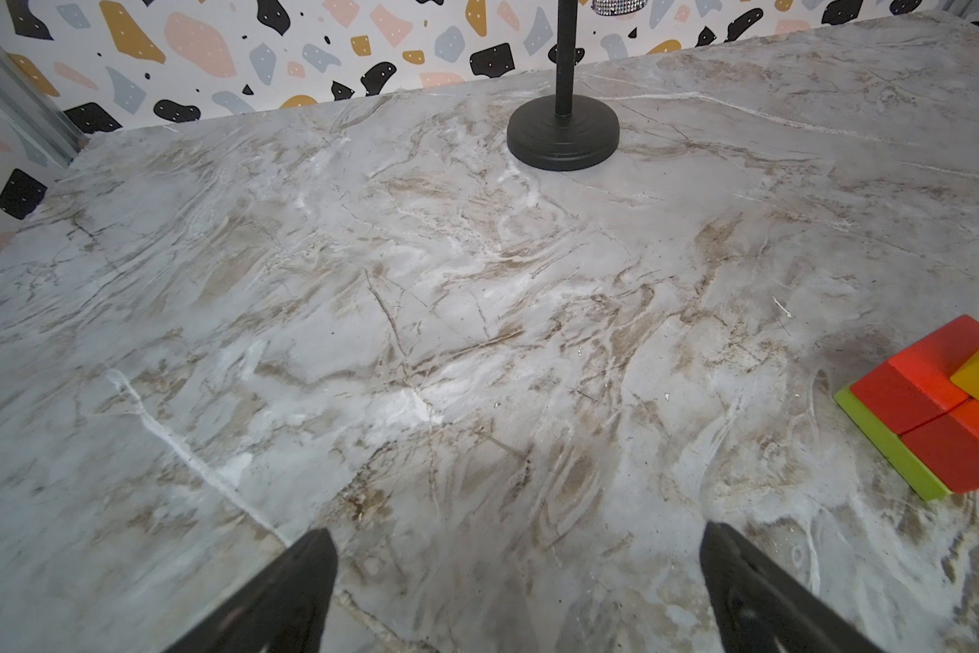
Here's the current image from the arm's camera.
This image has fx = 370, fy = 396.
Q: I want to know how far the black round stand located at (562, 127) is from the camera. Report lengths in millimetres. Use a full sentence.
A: Measured from the camera, the black round stand located at (562, 127) is 365 mm away.
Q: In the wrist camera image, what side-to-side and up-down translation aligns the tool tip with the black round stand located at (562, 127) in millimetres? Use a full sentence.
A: To point right at the black round stand located at (562, 127), I need to shift 45 mm right and 99 mm up.
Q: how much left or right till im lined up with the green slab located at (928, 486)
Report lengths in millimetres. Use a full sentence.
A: Compared with the fingertips, the green slab located at (928, 486) sits off to the side by 205 mm right.
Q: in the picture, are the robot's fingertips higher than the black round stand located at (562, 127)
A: No.
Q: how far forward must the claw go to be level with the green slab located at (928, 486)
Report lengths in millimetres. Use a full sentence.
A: Counting only the direction the gripper points, the green slab located at (928, 486) is ahead of the jaw tips by 71 mm.
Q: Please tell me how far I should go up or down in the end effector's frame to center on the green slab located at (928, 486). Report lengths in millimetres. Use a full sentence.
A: The up/down offset of the green slab located at (928, 486) from the tool axis, in the gripper frame, is 56 mm down.
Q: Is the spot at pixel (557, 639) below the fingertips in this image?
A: Yes.
